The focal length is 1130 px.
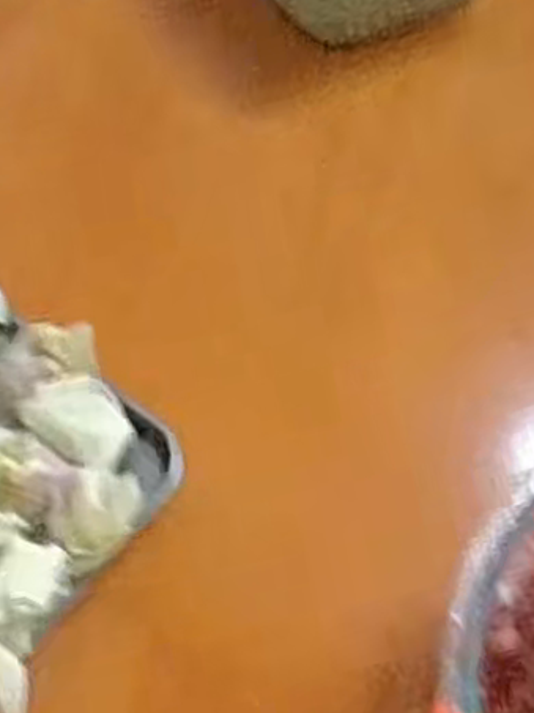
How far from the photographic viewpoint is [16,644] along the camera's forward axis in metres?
0.319

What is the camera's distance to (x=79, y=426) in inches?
13.89

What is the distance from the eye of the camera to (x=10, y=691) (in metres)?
0.310

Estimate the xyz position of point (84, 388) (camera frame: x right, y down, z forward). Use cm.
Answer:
(-5.8, 1.0, 35.8)

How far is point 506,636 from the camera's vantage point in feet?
0.986

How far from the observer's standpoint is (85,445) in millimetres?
351

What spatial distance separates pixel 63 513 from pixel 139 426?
4.2 centimetres

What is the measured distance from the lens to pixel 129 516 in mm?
340

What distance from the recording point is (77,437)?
0.351m

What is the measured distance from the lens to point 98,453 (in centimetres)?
35.1

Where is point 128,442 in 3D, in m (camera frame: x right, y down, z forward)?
(-0.044, 0.027, 0.359)

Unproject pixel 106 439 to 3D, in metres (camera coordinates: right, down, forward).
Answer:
(-0.051, 0.026, 0.354)

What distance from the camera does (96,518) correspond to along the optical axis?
1.102 ft
